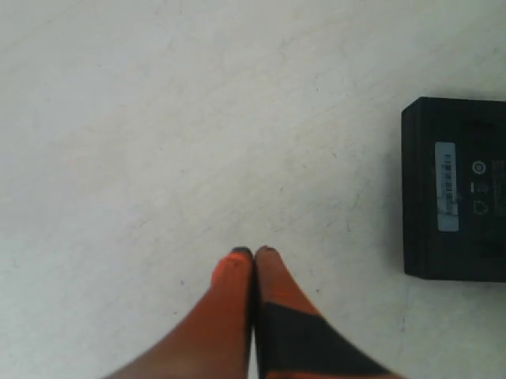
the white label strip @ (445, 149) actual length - 3.9 centimeters.
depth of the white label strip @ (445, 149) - 17.2 centimeters.
